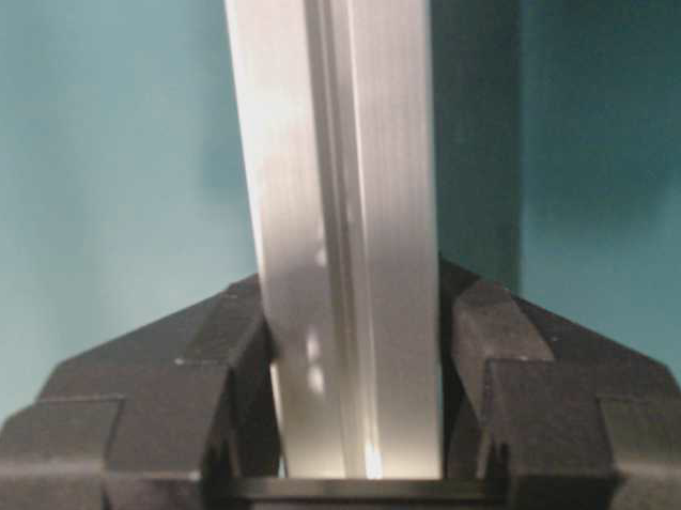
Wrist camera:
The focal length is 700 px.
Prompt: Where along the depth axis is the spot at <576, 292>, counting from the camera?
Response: 0.197 m

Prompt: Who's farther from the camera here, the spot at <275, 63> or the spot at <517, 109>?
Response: The spot at <517, 109>

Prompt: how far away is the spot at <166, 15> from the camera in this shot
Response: 0.173 m

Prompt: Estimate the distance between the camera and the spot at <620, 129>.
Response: 0.181 m

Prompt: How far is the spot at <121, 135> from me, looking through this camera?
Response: 0.185 m

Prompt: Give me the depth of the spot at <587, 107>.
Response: 0.179 m

